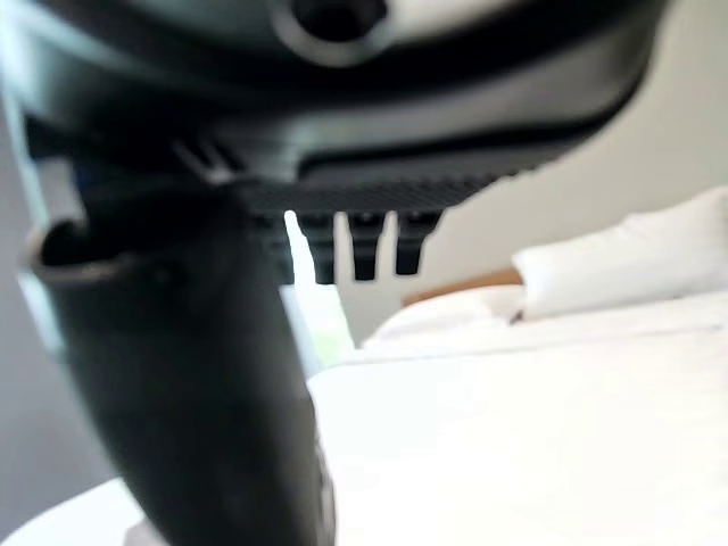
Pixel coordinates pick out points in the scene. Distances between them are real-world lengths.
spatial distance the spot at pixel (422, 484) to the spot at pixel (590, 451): 0.25 m
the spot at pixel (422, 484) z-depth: 0.53 m
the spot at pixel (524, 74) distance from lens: 0.05 m
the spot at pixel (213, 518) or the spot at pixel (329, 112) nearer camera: The spot at pixel (329, 112)
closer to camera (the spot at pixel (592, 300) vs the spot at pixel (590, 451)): The spot at pixel (590, 451)
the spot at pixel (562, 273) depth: 1.06 m
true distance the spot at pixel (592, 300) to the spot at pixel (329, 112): 1.17 m
